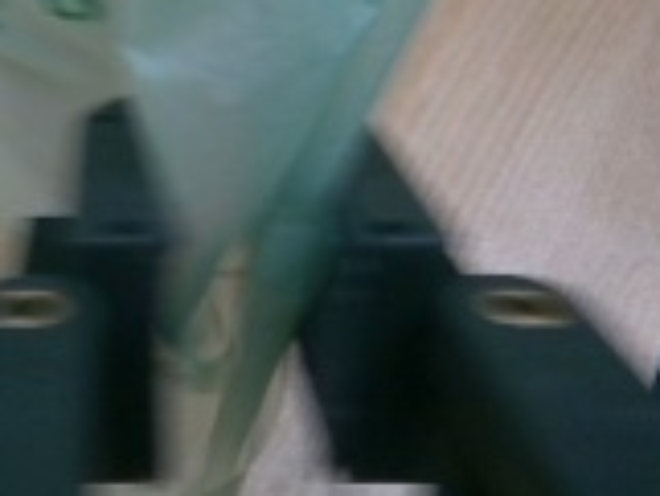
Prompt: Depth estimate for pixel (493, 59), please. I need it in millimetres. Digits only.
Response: 180

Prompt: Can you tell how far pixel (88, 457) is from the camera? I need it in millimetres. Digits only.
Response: 60

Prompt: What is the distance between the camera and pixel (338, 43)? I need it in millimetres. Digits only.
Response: 87

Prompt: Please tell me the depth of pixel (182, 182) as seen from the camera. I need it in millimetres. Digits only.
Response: 90

